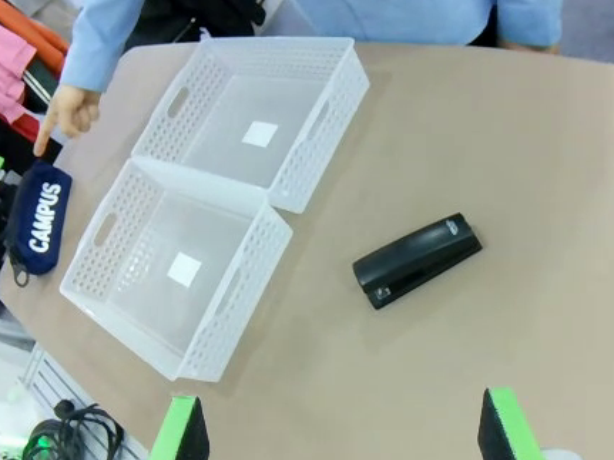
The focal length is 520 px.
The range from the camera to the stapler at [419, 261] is 45.2cm.
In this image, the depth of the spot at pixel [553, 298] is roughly 41.0cm.
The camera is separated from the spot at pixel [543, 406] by 37.6cm.
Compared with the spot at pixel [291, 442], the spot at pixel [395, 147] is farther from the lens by 8.8cm.
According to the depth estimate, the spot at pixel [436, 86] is 57.4cm from the camera.
